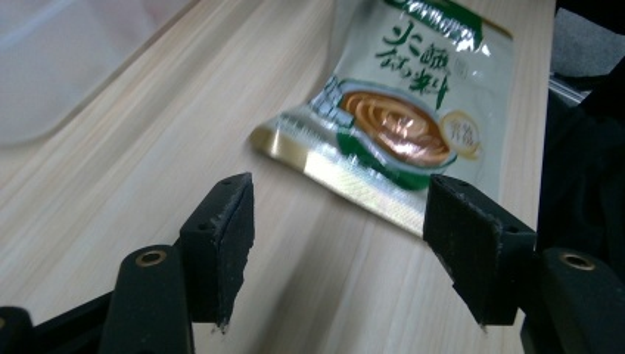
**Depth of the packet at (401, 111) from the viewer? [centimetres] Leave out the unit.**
16.6

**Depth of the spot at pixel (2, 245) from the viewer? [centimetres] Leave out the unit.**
12.0

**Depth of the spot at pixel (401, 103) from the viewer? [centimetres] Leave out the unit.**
16.8

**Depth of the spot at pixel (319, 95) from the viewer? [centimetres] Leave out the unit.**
16.1

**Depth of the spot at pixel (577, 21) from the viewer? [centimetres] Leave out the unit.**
134.7

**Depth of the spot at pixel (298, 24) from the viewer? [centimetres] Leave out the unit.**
19.7

